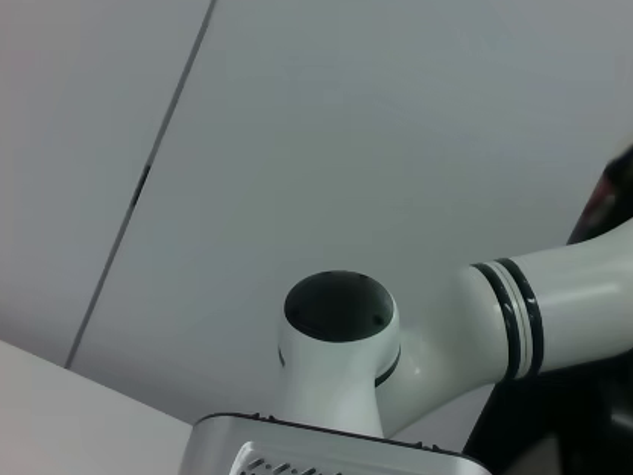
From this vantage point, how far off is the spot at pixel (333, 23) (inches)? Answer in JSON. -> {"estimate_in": 32.8}
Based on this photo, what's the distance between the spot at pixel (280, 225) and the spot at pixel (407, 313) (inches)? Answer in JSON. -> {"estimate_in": 5.8}
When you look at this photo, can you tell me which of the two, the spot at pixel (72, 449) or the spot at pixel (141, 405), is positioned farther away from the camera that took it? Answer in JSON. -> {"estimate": "spot at pixel (141, 405)"}
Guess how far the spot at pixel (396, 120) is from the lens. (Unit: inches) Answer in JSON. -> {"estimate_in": 33.3}
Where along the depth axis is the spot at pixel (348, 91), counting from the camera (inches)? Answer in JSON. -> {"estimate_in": 33.2}
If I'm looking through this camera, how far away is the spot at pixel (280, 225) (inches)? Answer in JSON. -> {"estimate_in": 34.2}
